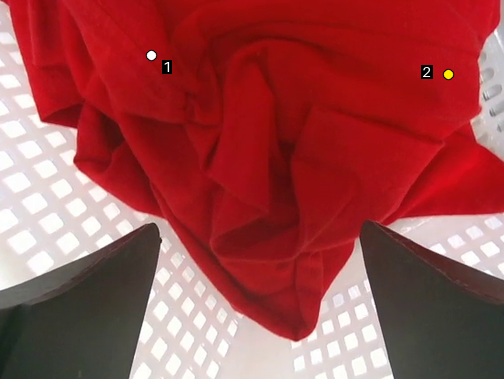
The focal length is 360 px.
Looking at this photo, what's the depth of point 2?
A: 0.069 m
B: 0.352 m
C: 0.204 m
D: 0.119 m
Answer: D: 0.119 m
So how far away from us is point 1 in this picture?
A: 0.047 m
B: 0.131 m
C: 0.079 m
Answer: B: 0.131 m
